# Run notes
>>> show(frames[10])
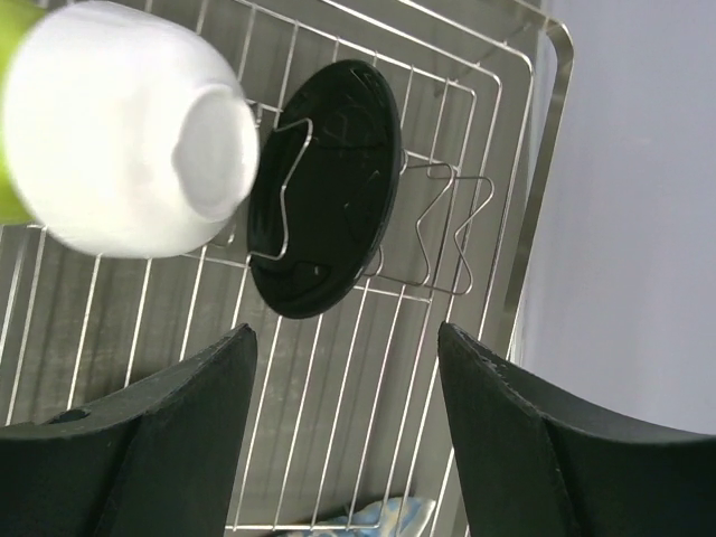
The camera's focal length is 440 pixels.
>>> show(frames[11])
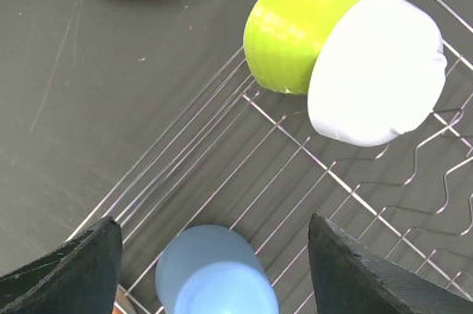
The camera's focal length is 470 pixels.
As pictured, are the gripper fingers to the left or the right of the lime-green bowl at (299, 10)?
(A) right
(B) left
(B) left
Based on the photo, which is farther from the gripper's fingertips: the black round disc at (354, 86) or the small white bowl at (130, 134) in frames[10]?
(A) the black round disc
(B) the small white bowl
(A) the black round disc
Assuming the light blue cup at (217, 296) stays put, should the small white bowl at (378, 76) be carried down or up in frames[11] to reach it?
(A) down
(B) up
(A) down
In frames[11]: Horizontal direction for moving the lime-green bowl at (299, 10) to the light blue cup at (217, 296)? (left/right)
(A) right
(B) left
(B) left
